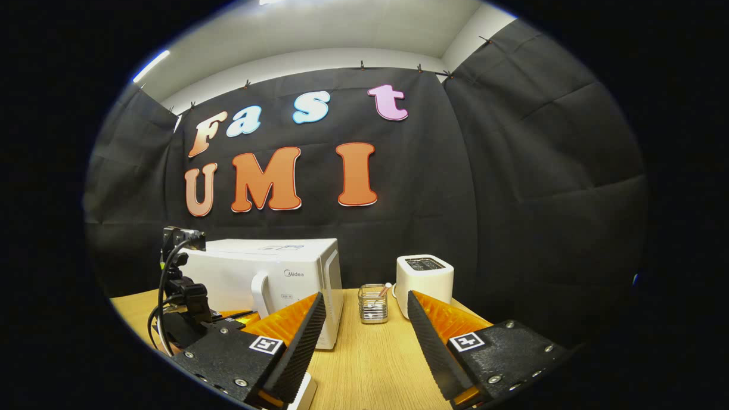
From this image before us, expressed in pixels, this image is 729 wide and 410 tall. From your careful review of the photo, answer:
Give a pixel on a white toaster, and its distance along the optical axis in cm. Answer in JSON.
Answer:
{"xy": [424, 283], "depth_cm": 38.2}

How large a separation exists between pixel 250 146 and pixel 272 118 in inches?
7.46

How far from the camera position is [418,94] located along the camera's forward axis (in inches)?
32.64

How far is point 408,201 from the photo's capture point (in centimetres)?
74.7

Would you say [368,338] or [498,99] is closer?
[368,338]

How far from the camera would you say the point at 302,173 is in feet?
2.42

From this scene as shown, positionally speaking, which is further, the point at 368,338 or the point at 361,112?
the point at 361,112

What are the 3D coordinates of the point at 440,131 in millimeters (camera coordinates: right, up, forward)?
(364, 402, 798)

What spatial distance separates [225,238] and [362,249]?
636 millimetres

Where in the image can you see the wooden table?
[374, 360]

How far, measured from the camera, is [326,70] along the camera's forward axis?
0.83 meters

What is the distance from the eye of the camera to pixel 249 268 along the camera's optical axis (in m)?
0.26

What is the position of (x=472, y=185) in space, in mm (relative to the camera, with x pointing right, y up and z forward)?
(495, 107, 766)

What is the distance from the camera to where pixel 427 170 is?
76.7 centimetres

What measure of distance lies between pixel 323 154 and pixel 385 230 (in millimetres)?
432

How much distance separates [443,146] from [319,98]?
2.147 feet

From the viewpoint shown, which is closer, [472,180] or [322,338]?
[322,338]

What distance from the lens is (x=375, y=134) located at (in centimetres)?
77.6

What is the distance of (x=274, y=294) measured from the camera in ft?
0.84
